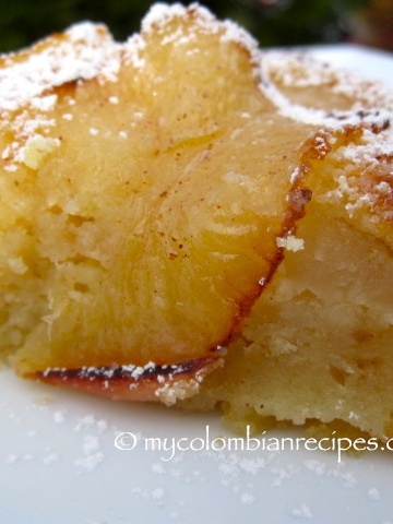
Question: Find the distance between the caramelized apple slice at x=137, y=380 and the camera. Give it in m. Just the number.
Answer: 0.175

